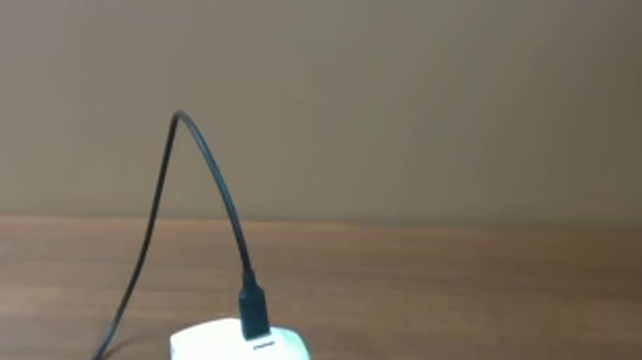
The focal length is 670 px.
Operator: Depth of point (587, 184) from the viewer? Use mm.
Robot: 621mm
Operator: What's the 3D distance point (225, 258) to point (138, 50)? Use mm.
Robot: 198mm
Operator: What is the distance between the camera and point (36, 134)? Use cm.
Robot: 63.0cm
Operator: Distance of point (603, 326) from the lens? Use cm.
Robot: 46.4cm
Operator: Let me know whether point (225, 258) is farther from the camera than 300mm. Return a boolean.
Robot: true
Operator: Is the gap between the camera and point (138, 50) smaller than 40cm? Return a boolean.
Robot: false
